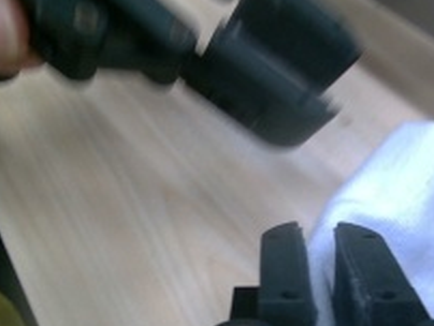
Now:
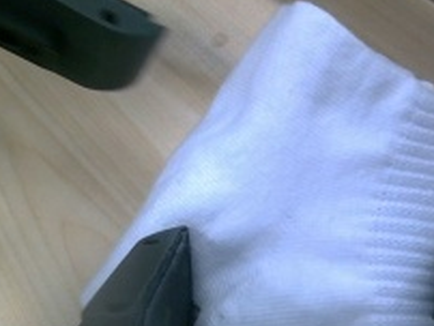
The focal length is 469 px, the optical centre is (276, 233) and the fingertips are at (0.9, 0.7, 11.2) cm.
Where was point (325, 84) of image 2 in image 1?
out of view
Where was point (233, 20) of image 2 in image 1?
[356, 105]
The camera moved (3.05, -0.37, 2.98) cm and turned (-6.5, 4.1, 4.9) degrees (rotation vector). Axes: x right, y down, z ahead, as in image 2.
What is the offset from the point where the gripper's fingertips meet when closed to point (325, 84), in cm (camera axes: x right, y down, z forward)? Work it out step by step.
Same point in image 1: out of view, so can't triangulate
Depth by eye ≈ 8.6 cm
Right of the camera = (x − centre x) × depth ÷ focal length = (325 − 276) × 8.6 ÷ 469 = 0.9 cm
Down from the camera = (y − centre y) × depth ÷ focal length = (84 − 233) × 8.6 ÷ 469 = -2.7 cm
Offset = (right, down, depth) − fingertips = (0.9, -2.7, 8.6) − (0.9, 0.7, 11.2) = (0.0, -3.4, -2.6) cm
Between the fingers? no
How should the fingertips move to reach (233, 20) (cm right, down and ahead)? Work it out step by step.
Same point in image 1: (356, 105)
Lens distortion: small
Corrected for the turn = (356, 105) rotated by (6.5, -4.1, -4.9) degrees = (310, 42)
Parallax in x = 310 − 233 = 77 px
Pixels from centre = 310 − 276 = 34 px
Depth = (focal length × move right − pixels from centre × move ahead) ÷ parallax = (469 × 3.05 − 34 × 2.98) ÷ 77 = (1430.45 − 101.32) ÷ 77 = 1329.13 ÷ 77 = 17.3 cm
Right of the camera = (x − centre x) × depth ÷ focal length = (233 − 276) × 17.3 ÷ 469 = -1.6 cm
Down from the camera = (y − centre y) × depth ÷ focal length = (20 − 233) × 17.3 ÷ 469 = -7.9 cm
Offset = (right, down, depth) − fingertips = (-1.6, -7.9, 17.3) − (0.9, 0.7, 11.2) = (-2.5, -8.6, 6.1) cm
Between the fingers? no
